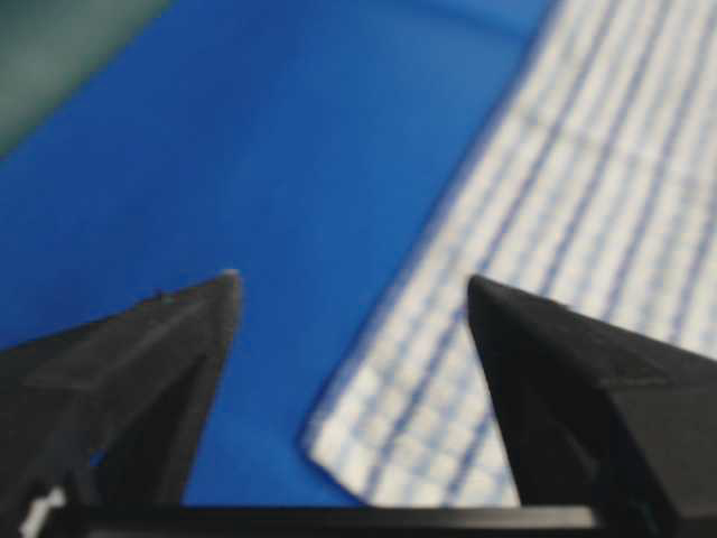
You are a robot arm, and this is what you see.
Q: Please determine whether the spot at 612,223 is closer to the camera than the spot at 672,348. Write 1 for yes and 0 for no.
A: 0
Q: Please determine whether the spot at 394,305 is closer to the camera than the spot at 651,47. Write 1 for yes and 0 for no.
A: 1
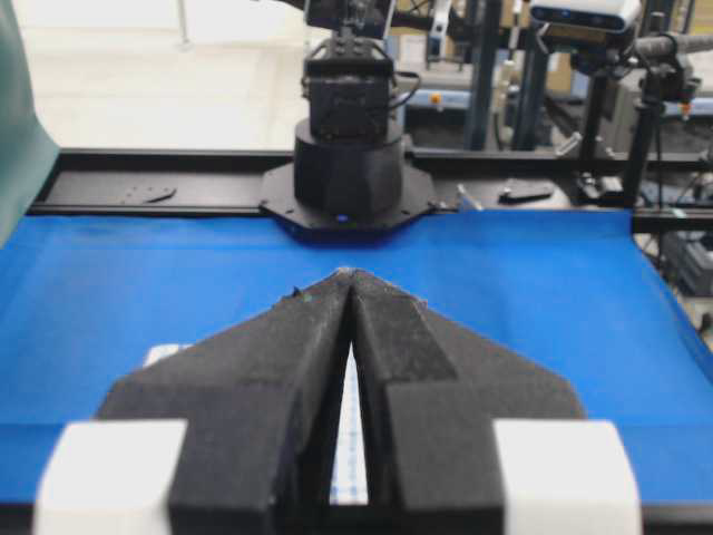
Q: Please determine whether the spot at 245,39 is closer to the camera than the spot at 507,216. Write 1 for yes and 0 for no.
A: 0
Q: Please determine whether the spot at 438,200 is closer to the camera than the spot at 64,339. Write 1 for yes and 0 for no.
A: 0
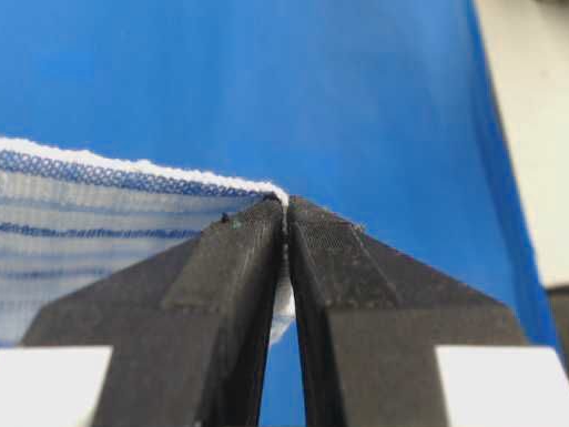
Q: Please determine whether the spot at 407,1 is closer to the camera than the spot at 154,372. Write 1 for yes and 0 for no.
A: 0
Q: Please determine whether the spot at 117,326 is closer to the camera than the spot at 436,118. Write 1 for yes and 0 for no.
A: 1
